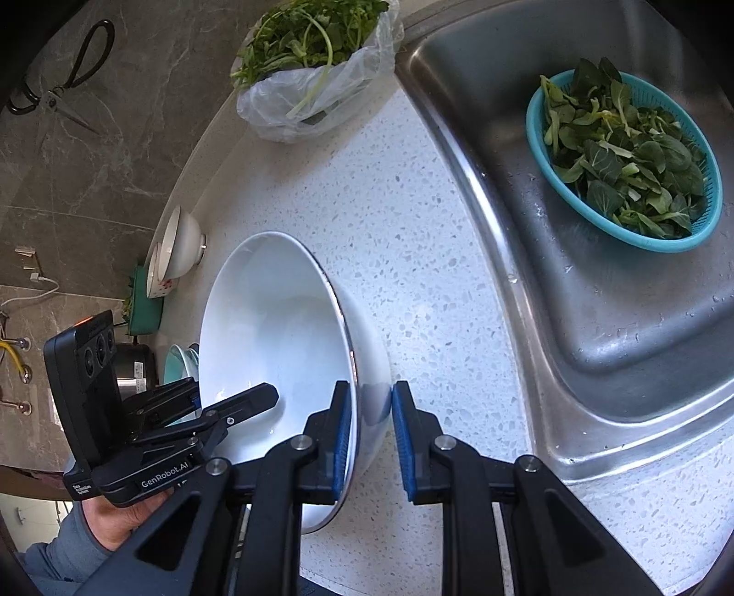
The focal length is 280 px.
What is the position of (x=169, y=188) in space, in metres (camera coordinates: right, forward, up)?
(-0.389, 0.403, 0.254)

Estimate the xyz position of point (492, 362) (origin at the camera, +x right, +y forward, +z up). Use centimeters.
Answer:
(5.5, 11.5, -2.0)

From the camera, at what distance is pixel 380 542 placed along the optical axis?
13.9 centimetres

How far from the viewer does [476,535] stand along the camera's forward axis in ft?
0.143

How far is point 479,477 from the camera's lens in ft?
0.202

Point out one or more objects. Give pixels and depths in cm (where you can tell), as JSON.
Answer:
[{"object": "steel sink", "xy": [620, 298]}, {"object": "teal colander", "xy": [542, 119], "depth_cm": 22.1}]

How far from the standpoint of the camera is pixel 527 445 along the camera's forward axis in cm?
10.0

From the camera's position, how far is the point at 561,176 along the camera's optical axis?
227mm

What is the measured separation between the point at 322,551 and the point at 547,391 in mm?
209

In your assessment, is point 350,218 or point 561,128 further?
point 561,128

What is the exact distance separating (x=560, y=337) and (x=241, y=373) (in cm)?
31.3

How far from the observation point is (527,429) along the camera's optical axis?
10.2cm

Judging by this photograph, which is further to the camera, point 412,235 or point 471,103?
point 471,103

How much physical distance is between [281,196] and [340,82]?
120 millimetres

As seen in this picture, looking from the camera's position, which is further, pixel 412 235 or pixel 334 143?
pixel 334 143

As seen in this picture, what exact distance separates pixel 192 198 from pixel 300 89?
41.5cm

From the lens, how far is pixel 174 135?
11.82 inches

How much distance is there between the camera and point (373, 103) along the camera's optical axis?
0.574 ft
